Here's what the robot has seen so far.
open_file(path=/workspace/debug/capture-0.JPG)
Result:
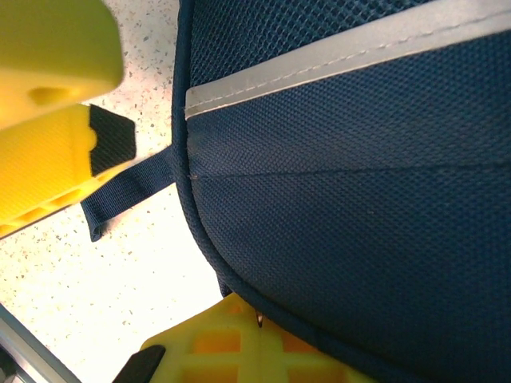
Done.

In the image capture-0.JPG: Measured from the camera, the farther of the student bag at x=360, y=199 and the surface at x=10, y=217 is the surface at x=10, y=217.
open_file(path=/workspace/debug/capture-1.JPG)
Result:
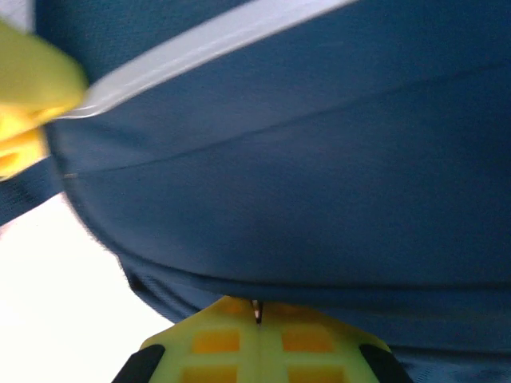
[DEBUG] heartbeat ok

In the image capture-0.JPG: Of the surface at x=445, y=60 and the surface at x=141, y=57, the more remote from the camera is the surface at x=141, y=57.
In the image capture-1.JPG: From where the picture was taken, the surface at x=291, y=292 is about 8.9 cm away.
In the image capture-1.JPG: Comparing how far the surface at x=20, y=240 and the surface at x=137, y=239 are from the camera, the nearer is the surface at x=137, y=239.
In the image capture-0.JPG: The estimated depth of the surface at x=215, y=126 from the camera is 8.6 cm.
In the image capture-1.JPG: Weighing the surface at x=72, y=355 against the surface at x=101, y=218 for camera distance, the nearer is the surface at x=101, y=218.
